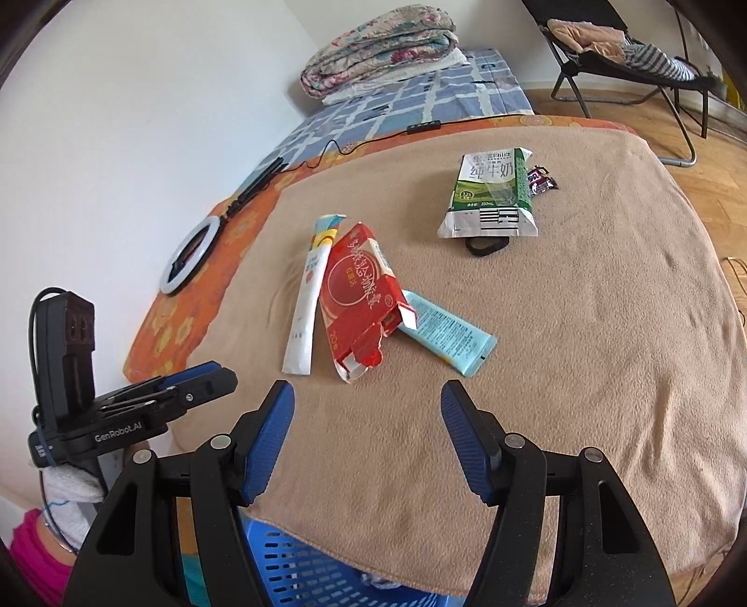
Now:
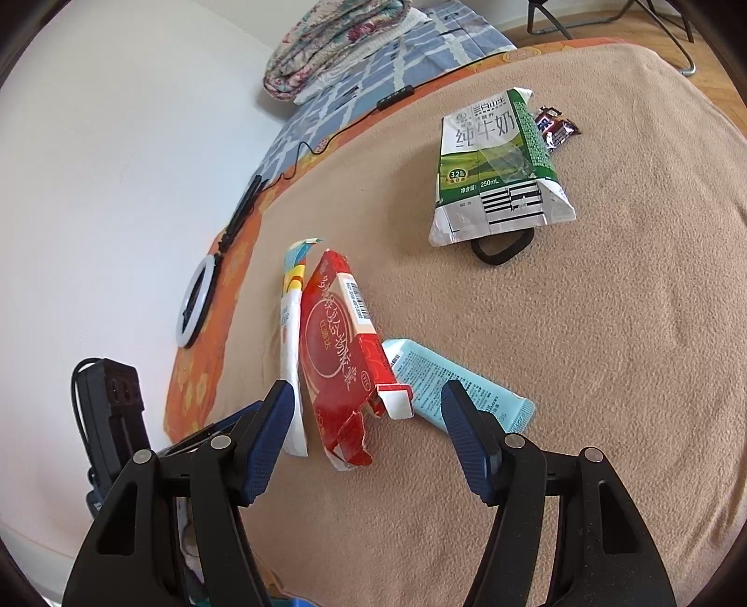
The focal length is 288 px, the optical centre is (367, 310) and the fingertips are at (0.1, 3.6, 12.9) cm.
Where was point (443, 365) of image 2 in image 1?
[436, 309]
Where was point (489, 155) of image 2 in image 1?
[490, 187]
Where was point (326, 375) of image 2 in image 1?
[347, 304]
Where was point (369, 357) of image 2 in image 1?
[392, 288]
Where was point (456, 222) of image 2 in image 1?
[459, 224]
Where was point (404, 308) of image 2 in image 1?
[409, 274]
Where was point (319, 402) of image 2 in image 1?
[335, 324]
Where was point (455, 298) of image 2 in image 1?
[448, 271]
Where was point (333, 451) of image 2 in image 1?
[341, 361]
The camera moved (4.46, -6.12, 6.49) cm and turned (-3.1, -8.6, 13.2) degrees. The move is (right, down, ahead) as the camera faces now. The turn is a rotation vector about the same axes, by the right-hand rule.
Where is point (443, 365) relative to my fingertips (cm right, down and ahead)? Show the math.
Same point in image 1: (436, 309)
Lens distortion: small
Without the rotation = (436, 309) rotated by (3.1, 8.6, -13.2) degrees = (480, 271)
Shift in y = 271 - 365 = -94 px
Pixels from centre = 271 - 310 = -39 px
Depth = (focal length × move down - pixels from centre × move ahead) / shift = (288 × (-6.12) - (-39) × 6.49) / (-94) = (-1762.56 - (-253.11)) / (-94) = -1509.45 / (-94) = 16.1 cm
Right of the camera ≈ 4.4 cm
Down from the camera ≈ 3.2 cm
From the fingertips = (right, down, depth) - fingertips = (4.4, 3.2, 16.1) - (0.1, 3.6, 12.9) = (4.3, -0.4, 3.2) cm
Would closing now pinch that exact spot? no
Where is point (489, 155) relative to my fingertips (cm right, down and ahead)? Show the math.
Same point in image 1: (490, 187)
Lens distortion: too large to triangulate
Depth by eye ≈ 15.4 cm
Right of the camera ≈ 7.8 cm
Down from the camera ≈ -10.0 cm
From the fingertips = (right, down, depth) - fingertips = (7.8, -10.0, 15.4) - (0.1, 3.6, 12.9) = (7.7, -13.6, 2.5) cm
Would closing now pinch that exact spot? no
